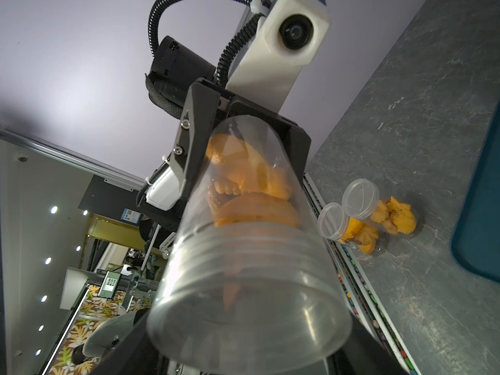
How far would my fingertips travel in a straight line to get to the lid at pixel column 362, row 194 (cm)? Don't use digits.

Thirty-two centimetres.

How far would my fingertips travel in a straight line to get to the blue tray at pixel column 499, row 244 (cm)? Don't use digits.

Thirty-seven centimetres.

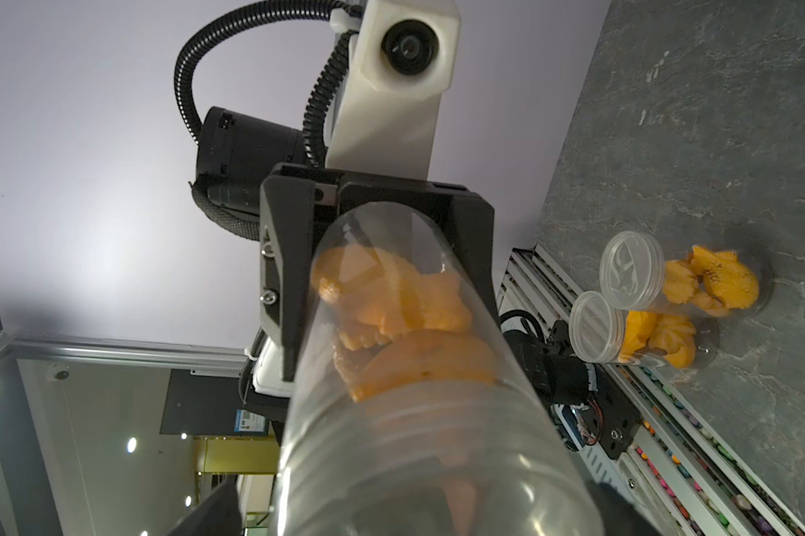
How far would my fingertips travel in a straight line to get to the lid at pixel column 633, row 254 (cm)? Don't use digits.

Thirty-two centimetres.

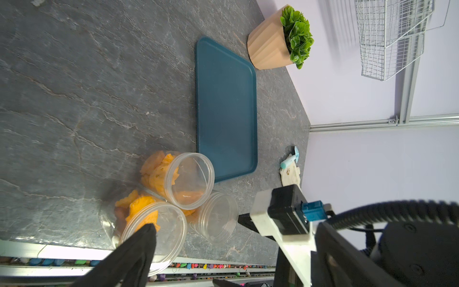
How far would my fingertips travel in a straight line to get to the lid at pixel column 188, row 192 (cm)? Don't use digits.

Eleven centimetres.

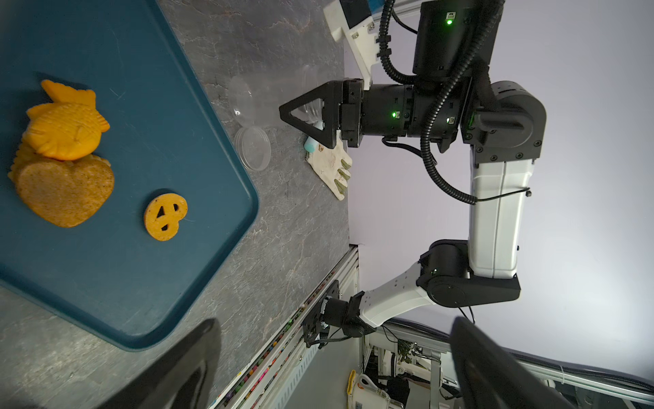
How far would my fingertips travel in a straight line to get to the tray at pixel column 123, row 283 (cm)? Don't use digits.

Twenty-three centimetres.

